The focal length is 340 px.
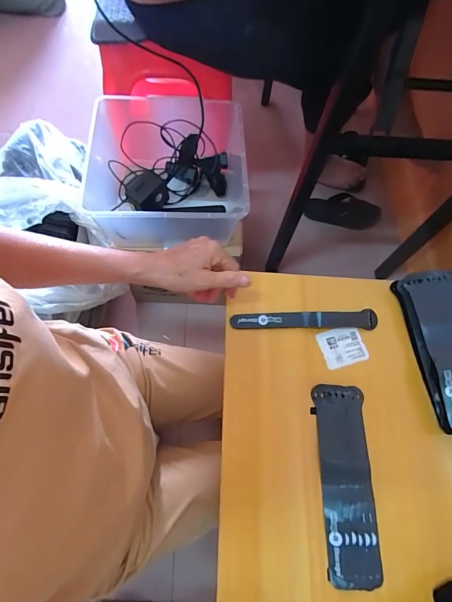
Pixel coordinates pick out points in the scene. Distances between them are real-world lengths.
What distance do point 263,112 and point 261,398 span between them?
131.8 cm

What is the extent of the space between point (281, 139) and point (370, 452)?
4.518ft

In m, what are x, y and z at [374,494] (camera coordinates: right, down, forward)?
(0.165, 0.216, 0.377)

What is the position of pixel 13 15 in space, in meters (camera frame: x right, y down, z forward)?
(-0.904, -1.215, 1.441)

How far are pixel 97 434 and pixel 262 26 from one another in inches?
29.81

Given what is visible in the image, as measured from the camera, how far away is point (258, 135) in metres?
1.498

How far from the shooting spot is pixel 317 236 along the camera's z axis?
114.0 cm

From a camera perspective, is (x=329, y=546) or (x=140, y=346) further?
(x=140, y=346)

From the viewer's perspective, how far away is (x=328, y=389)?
415mm

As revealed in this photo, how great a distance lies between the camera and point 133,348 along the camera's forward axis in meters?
0.511

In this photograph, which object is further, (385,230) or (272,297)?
(385,230)

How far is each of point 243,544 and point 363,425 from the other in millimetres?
189

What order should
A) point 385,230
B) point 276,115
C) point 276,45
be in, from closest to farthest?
1. point 276,45
2. point 385,230
3. point 276,115

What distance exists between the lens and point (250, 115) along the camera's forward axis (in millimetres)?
1423

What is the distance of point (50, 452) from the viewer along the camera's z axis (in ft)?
0.788

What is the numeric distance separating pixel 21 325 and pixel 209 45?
77.4cm

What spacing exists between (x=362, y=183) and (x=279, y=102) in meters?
0.452

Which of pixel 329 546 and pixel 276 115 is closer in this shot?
pixel 329 546

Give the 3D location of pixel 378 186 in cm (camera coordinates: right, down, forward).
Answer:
(54.8, -41.2, 121.4)

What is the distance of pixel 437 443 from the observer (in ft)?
1.375

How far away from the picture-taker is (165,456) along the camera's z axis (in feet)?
1.636

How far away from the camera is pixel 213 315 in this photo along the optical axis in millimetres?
992

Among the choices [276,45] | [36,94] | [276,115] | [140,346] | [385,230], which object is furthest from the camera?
[36,94]
